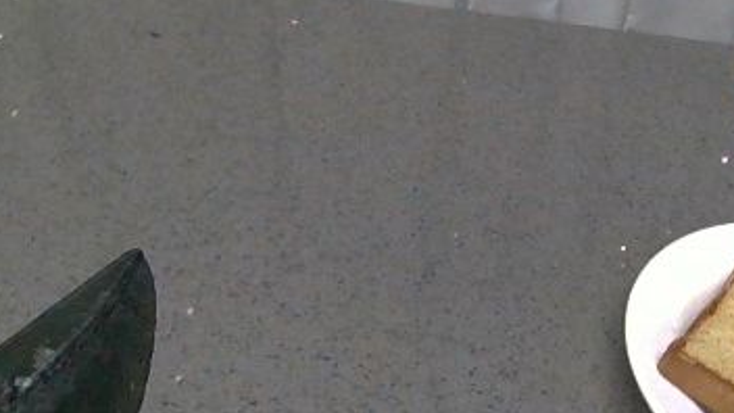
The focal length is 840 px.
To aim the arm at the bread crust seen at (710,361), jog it 4.9 in right and 8.5 in down.
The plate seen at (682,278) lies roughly 14.7 in from the fingertips.
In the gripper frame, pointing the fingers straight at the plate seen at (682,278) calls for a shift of 5.2 in right and 8.9 in down.
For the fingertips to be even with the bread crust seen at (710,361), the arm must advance 7.8 in.
